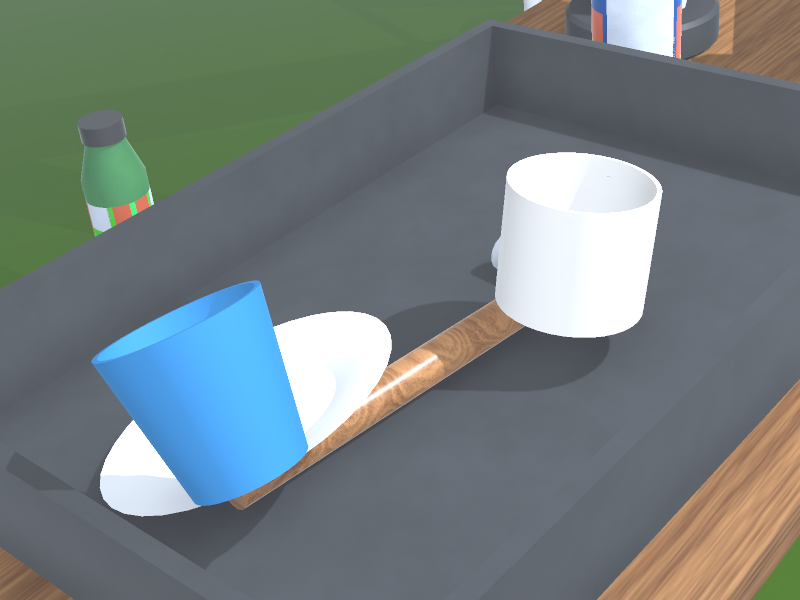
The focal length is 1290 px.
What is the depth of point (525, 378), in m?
0.789
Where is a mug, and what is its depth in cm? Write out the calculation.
Location: (576, 249)
Endpoints: (501, 233), (651, 257)
Size in the image = √((651 - 501)² + (257 - 233)²) = 152 px
Real size ≈ 8.8 cm
Distance = focal length × real size / size in the image = 1290 × 8.8 / 152 = 74.7 cm
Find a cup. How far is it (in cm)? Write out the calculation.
Location: (210, 393)
Endpoints: (144, 434), (283, 365)
Size in the image = √((283 - 144)² + (434 - 365)²) = 155 px
Real size ≈ 7.5 cm
Distance = focal length × real size / size in the image = 1290 × 7.5 / 155 = 62.4 cm
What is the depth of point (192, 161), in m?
2.540
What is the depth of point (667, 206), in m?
0.947
